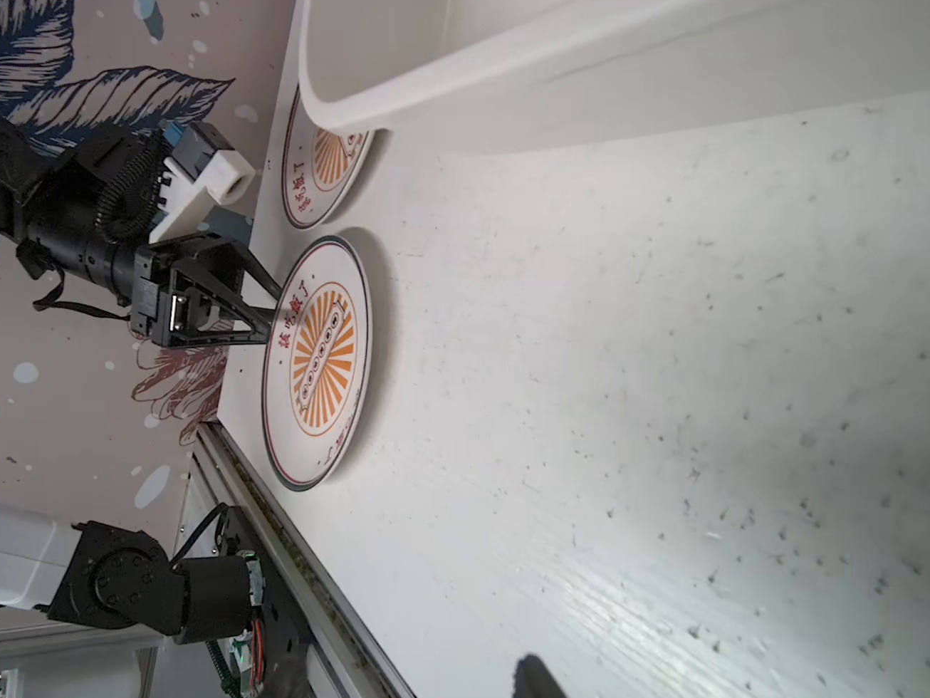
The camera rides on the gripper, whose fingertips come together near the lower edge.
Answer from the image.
(1) The plastic bin at (494, 65) sideways from the fingers: how far? Answer in millimeters.
Solution: Right 23 mm
(2) The plastic bin at (494, 65): still ahead of the fingertips after they advance 200 mm in the direction they face?
Solution: No
(3) I'd like to know the vertical offset, gripper frame, from my fingers' line to the plastic bin at (494, 65). Answer in millimeters.
Solution: Up 104 mm
